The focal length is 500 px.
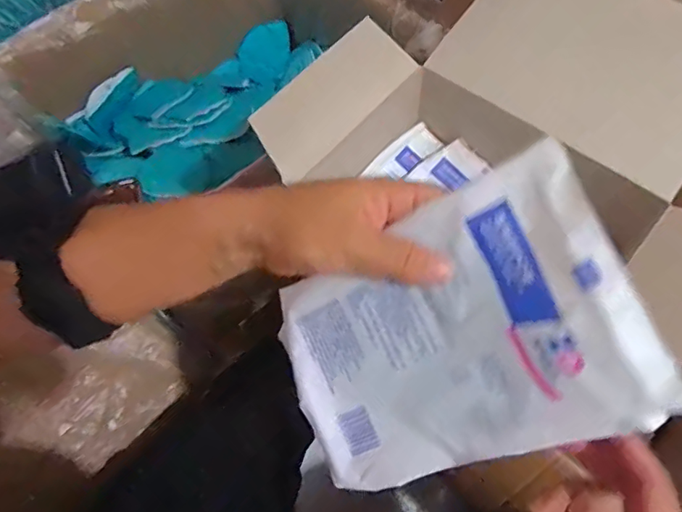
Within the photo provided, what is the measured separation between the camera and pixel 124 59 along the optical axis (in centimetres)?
89.0

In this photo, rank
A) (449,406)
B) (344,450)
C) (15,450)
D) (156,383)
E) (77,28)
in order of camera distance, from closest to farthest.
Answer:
(449,406), (344,450), (15,450), (156,383), (77,28)

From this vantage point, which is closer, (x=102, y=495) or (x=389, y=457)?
(x=389, y=457)

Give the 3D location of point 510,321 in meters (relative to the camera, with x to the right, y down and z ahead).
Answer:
(0.082, 0.031, 0.236)

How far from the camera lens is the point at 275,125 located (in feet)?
1.540

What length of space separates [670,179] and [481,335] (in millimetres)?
302

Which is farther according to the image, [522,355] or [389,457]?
[389,457]

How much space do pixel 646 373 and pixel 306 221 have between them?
0.543 feet

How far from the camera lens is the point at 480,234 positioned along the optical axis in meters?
0.242

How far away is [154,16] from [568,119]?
72.5 cm

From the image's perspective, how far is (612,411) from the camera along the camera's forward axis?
0.215 metres

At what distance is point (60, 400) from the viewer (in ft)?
1.870

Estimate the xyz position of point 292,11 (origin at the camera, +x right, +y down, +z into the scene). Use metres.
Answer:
(-0.097, -0.498, 1.023)

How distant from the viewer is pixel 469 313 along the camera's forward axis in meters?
0.250

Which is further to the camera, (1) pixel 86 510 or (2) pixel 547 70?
(1) pixel 86 510

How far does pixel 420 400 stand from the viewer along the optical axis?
0.883 feet

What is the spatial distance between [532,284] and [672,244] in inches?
9.28

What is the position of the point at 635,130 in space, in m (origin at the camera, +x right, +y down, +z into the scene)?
(0.283, -0.120, 0.463)

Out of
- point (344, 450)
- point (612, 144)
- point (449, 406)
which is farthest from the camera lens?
point (612, 144)

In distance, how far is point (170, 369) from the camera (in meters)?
0.631

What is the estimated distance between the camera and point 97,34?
2.730ft

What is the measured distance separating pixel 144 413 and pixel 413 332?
469mm

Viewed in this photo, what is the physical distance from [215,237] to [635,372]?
0.215m
